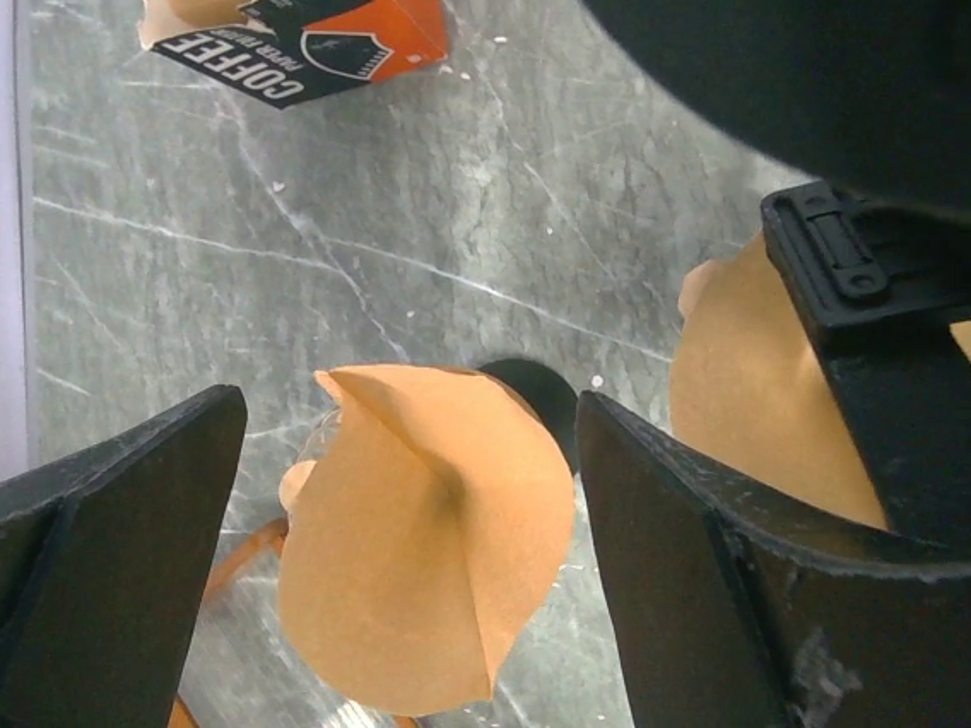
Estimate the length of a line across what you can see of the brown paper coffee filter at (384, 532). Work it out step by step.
Real span ≈ 8.4 cm
Opposite edges: (292, 514), (557, 567)
Span in the image = √((557 − 292)² + (567 − 514)²) = 270 px
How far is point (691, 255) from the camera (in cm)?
39.2
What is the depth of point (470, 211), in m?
0.440
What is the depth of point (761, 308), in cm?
18.6
